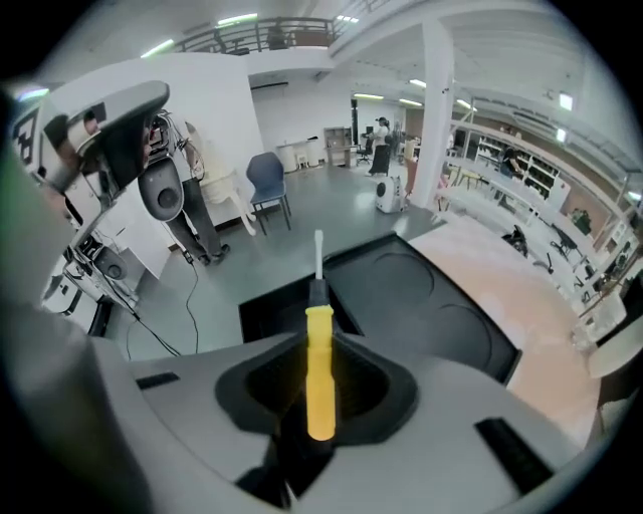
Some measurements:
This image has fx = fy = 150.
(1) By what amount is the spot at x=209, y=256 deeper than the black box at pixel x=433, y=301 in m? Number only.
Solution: 1.31
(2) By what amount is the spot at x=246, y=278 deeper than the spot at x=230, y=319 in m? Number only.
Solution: 0.29
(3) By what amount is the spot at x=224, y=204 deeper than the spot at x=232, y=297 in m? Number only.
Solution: 0.61
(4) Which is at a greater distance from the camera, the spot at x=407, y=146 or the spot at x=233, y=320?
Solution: spot at x=407, y=146
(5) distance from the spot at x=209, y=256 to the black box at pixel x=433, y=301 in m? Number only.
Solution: 1.93
